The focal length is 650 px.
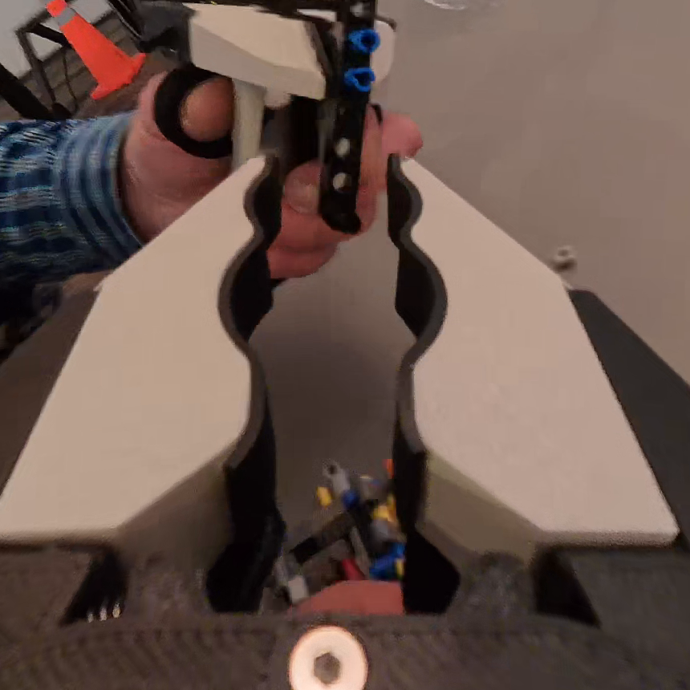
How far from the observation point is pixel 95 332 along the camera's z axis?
87 millimetres

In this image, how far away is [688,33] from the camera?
0.328 metres

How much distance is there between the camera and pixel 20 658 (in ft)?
0.181

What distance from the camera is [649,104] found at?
318 mm

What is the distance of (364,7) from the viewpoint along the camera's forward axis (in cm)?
13.0

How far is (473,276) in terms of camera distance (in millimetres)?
97
